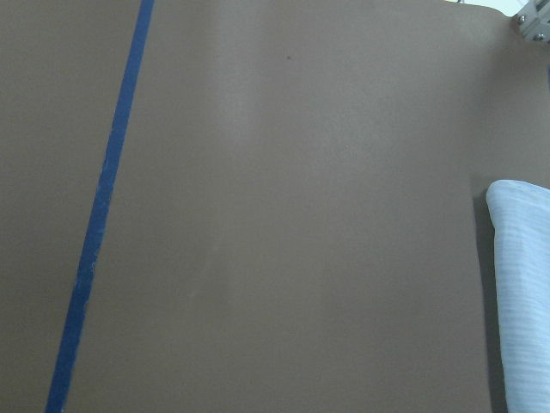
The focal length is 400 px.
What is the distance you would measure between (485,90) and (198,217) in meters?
0.296

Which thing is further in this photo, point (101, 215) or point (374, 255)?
point (374, 255)

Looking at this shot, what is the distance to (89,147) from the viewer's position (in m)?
0.271

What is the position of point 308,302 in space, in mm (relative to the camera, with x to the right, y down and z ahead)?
(22, 63, 268)

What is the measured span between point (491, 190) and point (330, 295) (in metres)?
0.167

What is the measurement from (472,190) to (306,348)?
0.193 m

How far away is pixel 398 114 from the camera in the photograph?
343mm

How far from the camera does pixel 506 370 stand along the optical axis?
0.279 m

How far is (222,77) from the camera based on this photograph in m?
0.316

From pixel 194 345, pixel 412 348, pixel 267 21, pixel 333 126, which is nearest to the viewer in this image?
pixel 194 345

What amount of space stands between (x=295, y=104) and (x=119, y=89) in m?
0.133

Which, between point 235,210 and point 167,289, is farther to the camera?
point 235,210

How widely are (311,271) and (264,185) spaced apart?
0.070m

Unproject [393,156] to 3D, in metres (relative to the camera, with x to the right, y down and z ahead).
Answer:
(0.096, -0.043, 0.327)

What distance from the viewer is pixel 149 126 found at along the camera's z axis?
11.29 inches

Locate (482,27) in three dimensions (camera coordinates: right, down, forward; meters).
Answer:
(0.213, -0.187, 0.410)

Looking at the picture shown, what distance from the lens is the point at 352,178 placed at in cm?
31.0

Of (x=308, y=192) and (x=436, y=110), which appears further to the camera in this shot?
(x=436, y=110)

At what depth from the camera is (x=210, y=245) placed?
0.875ft

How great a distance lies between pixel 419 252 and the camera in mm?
300

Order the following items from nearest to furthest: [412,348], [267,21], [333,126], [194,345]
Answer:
[194,345]
[412,348]
[333,126]
[267,21]

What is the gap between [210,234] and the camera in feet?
0.884

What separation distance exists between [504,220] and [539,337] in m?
0.089
